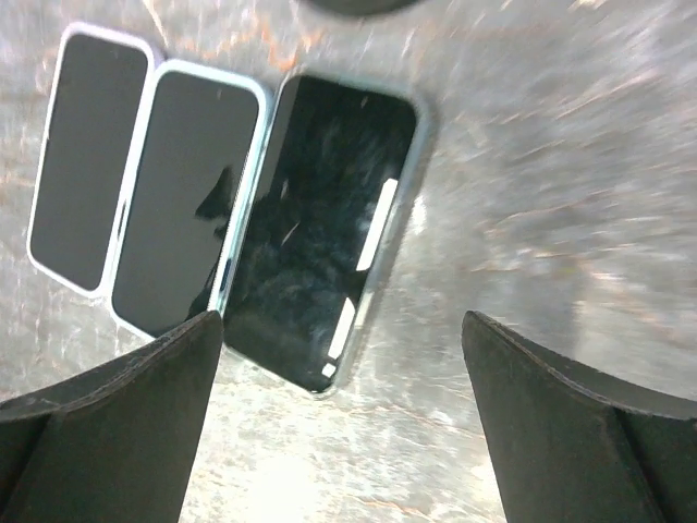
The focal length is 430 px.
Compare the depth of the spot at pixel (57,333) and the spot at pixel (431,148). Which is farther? spot at pixel (57,333)
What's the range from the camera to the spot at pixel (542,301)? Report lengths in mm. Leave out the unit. 177
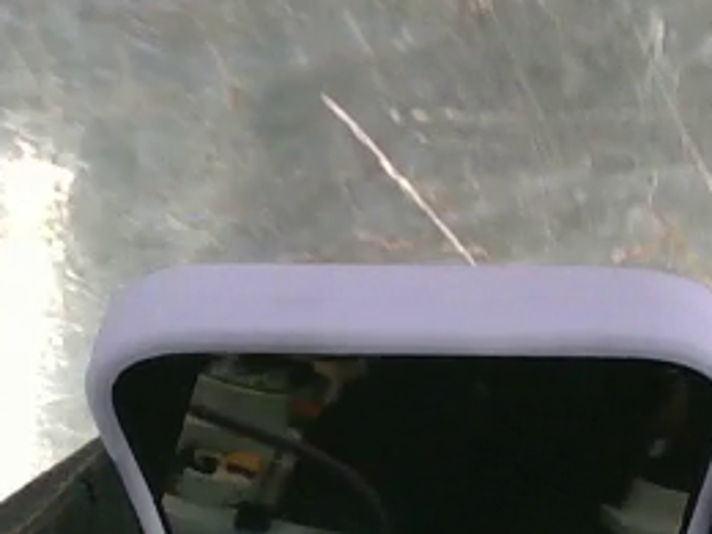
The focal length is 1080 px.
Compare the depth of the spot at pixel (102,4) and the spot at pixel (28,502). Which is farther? spot at pixel (102,4)
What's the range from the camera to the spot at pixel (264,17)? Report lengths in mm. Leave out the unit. 307
